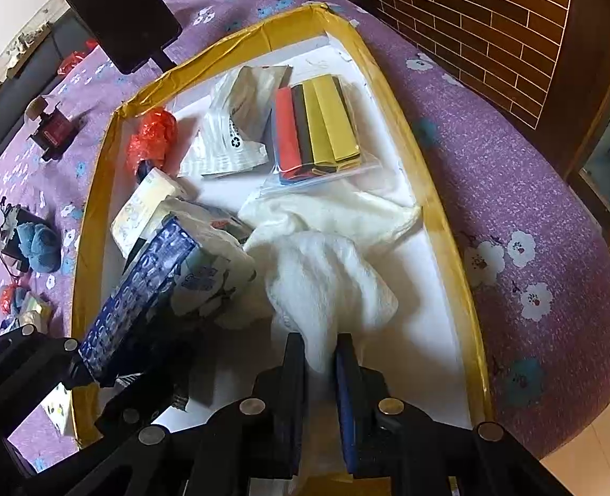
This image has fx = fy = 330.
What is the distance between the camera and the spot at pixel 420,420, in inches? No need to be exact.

3in or so.

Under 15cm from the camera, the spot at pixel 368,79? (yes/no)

no

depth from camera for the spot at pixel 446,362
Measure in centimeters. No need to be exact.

That's 13cm.

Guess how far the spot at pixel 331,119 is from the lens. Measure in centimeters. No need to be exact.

I'd estimate 18cm.

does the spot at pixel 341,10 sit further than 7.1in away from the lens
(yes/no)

yes

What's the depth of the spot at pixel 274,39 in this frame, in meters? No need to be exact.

It's about 0.24m away.

